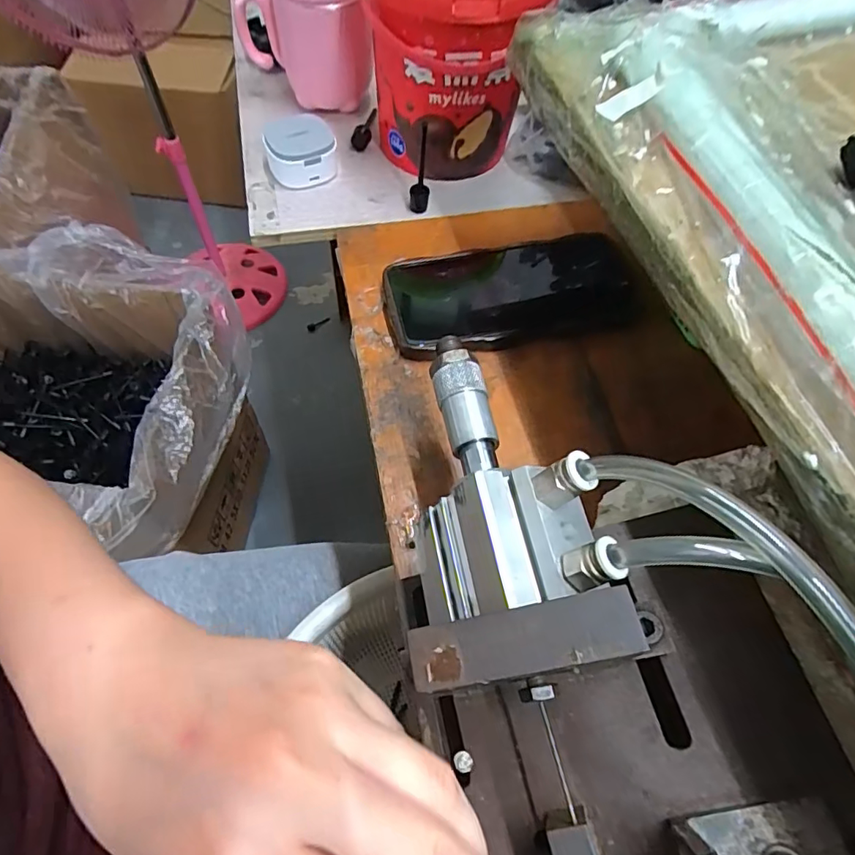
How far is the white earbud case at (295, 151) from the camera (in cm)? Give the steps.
Opposite edges: (302, 113), (301, 190)
Actual size ≈ 6.2 cm
Size in pixels = √((302 − 301)² + (190 − 113)²) = 77 px
Focal length ≈ 510 px
Depth = focal length × actual size / size in pixels = 510 × 6.2 / 77 = 41.1 cm
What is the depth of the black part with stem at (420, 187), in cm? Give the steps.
Opposite edges: (422, 125), (421, 215)
Actual size ≈ 6.6 cm
Size in pixels = √((422 − 421)² + (215 − 125)²) = 90 px
Depth = focal length × actual size / size in pixels = 510 × 6.6 / 90 = 37.4 cm
